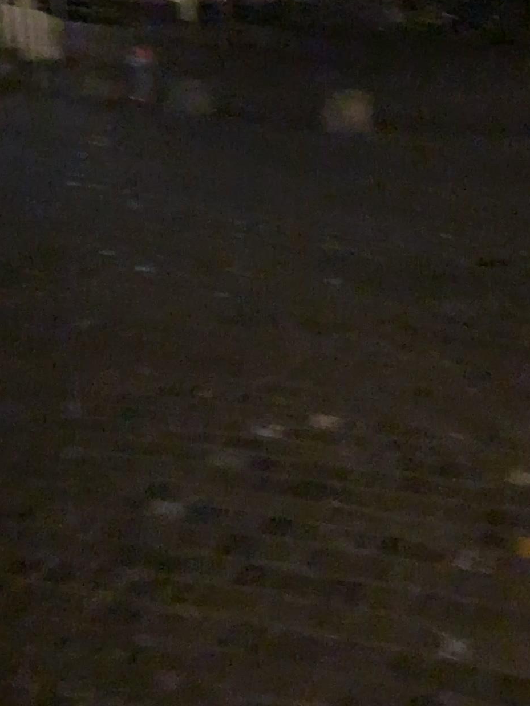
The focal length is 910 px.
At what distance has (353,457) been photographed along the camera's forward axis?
2.65 meters

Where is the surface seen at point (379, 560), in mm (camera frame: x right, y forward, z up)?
(269, 2185, -486)

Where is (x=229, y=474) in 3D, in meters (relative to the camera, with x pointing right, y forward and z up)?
(-0.10, 2.60, -0.34)

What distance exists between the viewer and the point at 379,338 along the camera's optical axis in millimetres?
3509

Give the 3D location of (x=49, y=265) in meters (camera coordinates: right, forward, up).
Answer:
(-1.08, 4.56, 0.44)

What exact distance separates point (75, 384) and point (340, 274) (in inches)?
61.6

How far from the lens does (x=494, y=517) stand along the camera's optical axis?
2330 mm

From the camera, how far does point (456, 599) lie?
2.04m

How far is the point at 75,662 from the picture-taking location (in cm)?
190

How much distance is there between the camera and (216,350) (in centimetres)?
346

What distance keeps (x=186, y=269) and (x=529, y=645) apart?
9.48ft

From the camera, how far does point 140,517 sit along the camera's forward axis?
2411mm

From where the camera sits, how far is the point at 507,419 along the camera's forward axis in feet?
9.26

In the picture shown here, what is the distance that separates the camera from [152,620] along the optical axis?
2.02 metres
